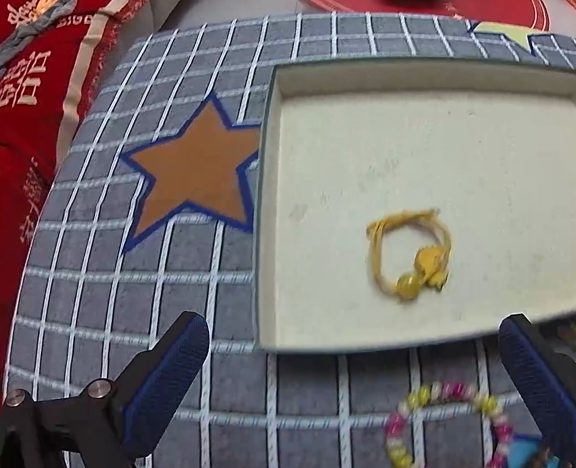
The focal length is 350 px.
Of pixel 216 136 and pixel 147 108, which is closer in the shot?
pixel 216 136

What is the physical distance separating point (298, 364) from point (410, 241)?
98mm

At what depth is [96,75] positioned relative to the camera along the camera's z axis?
827 mm

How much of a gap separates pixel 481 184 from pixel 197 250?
0.196 metres

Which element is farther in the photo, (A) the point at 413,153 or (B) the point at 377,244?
(A) the point at 413,153

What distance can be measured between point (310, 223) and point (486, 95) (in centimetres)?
19.1

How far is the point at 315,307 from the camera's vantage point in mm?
194

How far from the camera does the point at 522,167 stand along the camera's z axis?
208 mm

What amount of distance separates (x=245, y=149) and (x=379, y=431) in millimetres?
211

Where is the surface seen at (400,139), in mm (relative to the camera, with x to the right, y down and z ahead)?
(80, -69, 235)

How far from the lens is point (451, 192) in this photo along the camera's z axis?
0.209 metres

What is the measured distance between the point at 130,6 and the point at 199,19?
2.178 feet

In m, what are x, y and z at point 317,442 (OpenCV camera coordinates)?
(0.011, 0.111, 0.161)

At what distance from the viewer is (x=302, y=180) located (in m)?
0.234

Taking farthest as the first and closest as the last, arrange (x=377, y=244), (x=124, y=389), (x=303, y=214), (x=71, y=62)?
(x=71, y=62) → (x=303, y=214) → (x=377, y=244) → (x=124, y=389)

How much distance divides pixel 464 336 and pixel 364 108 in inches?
7.39

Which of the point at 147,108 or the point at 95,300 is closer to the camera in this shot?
the point at 95,300

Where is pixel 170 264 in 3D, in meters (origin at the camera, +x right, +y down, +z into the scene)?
(-0.080, 0.021, 0.224)

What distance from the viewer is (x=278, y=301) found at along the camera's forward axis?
19.9 cm

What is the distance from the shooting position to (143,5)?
978 mm

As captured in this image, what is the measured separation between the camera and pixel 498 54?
0.276 m

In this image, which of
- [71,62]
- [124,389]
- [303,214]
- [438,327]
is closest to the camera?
[124,389]

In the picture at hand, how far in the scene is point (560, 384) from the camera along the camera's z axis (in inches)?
2.33
